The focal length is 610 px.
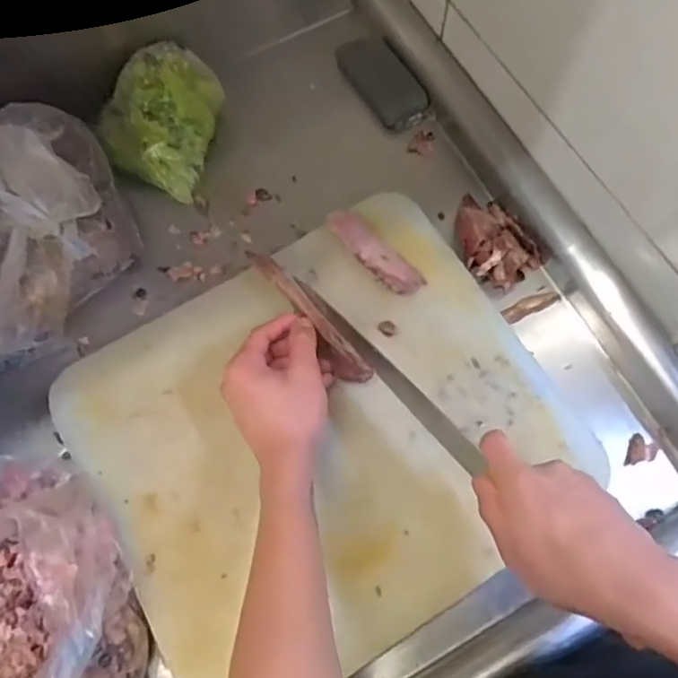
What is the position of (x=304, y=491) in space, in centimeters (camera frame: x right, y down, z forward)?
(-2.5, 11.1, 44.1)

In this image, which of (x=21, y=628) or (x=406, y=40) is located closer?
(x=21, y=628)

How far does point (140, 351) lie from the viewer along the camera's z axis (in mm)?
553

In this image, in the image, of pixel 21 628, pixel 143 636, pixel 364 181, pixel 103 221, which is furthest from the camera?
pixel 364 181

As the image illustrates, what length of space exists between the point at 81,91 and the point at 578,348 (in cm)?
62.0

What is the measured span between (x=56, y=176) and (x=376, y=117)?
342 mm

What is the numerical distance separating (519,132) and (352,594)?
46.2cm

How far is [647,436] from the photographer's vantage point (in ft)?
1.798

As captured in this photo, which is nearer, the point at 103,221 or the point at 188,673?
the point at 188,673

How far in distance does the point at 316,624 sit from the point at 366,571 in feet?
0.448

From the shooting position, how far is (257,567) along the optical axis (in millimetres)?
399

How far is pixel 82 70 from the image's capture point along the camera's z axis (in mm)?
706

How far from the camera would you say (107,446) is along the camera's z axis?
0.528m

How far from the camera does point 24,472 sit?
0.500m

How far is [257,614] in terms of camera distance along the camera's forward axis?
36.9 cm

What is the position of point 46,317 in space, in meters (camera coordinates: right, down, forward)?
(-0.268, -0.019, 0.556)

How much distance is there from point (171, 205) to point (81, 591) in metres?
0.374

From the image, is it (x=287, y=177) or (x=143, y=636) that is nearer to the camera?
(x=143, y=636)

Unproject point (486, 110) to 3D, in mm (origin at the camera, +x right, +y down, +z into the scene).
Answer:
(152, -235, 626)

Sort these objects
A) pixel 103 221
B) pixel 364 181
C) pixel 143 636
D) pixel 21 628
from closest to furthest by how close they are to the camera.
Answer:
pixel 21 628, pixel 143 636, pixel 103 221, pixel 364 181

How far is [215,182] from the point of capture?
638 millimetres

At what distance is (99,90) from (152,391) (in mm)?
403

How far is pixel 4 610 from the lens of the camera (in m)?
0.448
